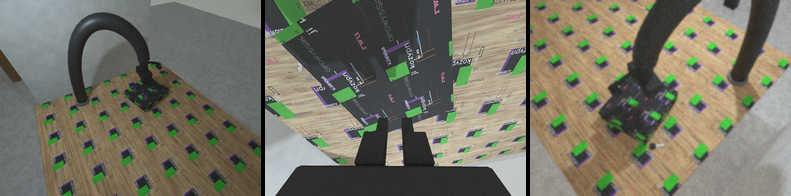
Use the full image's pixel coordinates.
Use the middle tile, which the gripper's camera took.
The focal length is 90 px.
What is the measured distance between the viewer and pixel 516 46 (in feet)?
0.673

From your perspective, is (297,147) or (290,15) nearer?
(290,15)

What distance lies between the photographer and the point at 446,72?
15.9 centimetres

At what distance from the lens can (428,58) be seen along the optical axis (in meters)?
0.142

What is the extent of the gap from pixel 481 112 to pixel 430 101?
270 mm

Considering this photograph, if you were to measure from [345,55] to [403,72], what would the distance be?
0.287 feet

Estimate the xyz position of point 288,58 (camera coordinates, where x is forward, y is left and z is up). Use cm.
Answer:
(16.8, 19.5, 7.1)

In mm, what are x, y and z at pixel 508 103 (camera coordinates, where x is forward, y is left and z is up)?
(315, -387, -18)

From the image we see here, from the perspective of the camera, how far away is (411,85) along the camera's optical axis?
16.5 cm

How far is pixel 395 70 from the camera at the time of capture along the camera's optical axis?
5.74 inches

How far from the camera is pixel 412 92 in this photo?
174 millimetres

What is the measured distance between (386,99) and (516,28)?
0.970 ft

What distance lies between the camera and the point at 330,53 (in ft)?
0.403

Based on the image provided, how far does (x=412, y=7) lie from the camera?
0.350 feet

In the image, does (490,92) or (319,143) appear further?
(319,143)

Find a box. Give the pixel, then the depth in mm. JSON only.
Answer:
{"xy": [379, 57], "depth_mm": 132}

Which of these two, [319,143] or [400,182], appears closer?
[400,182]

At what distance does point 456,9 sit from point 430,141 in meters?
0.419
